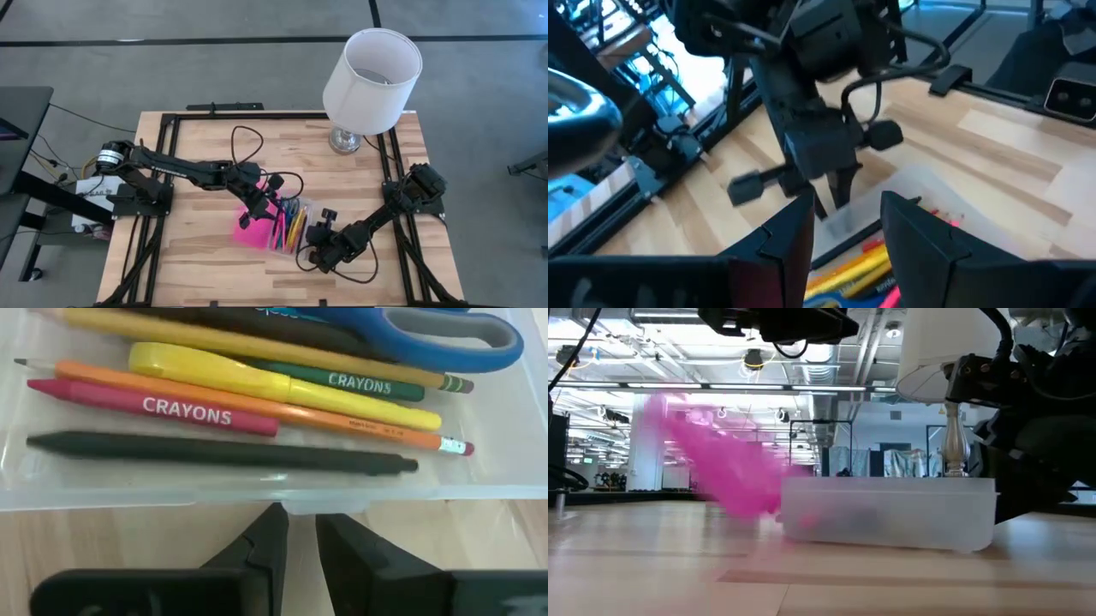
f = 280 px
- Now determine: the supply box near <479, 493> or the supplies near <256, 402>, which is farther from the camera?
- the supply box
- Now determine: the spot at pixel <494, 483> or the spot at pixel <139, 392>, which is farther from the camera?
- the spot at pixel <494, 483>
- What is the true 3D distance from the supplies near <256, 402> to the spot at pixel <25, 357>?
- 8.4cm
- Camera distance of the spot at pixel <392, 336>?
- 10.0cm
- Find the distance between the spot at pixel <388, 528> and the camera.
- 11.6cm
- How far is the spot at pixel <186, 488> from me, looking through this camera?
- 10.1cm
